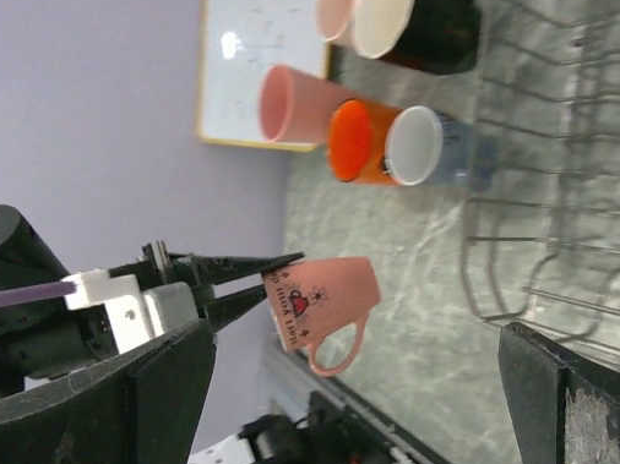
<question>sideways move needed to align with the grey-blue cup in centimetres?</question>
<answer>Right by 5.0 centimeters</answer>
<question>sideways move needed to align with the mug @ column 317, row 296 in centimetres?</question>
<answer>Left by 4.1 centimeters</answer>
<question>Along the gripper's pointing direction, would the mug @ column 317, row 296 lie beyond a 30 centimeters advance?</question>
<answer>No</answer>
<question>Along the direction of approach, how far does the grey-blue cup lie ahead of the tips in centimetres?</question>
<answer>Roughly 27.1 centimeters</answer>
